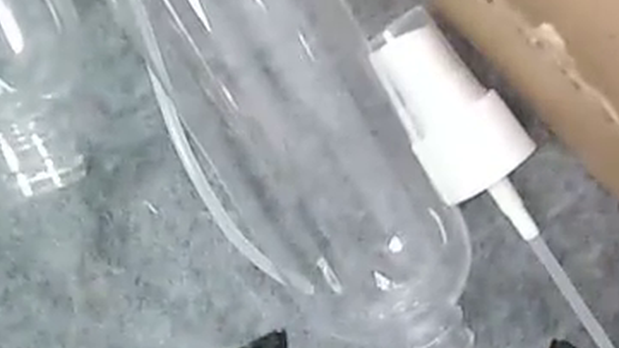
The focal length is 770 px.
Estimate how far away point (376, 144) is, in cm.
19.3
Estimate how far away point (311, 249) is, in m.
0.195
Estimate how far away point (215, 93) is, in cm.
18.8
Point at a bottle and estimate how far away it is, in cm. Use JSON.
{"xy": [234, 9], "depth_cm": 18.6}
